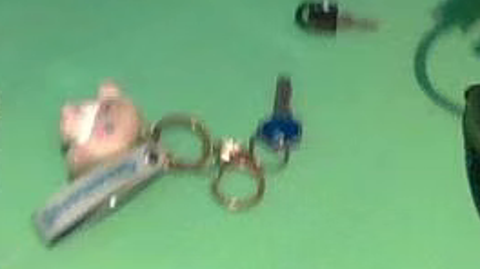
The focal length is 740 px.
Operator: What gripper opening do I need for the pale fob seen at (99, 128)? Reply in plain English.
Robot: The true width of the pale fob seen at (99, 128) is 0.036 metres.
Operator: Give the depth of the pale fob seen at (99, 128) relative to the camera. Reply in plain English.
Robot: Looking through the camera, the pale fob seen at (99, 128) is about 0.319 metres away.
